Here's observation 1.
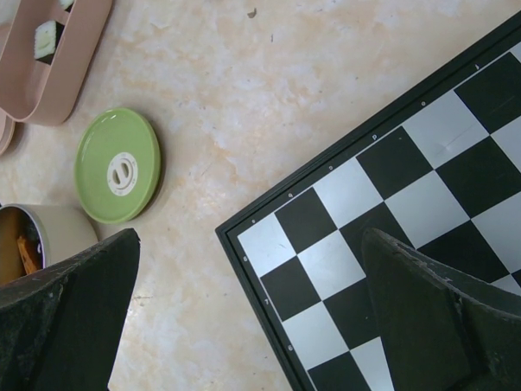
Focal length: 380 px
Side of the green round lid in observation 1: left.
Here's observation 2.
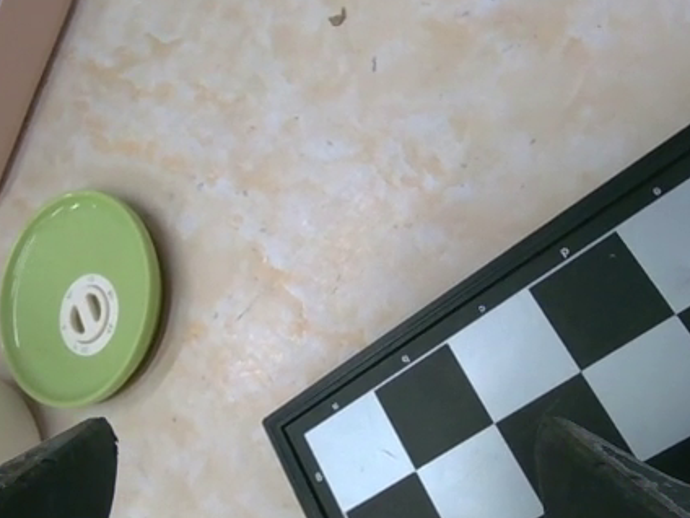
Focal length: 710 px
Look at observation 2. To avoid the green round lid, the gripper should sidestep right.
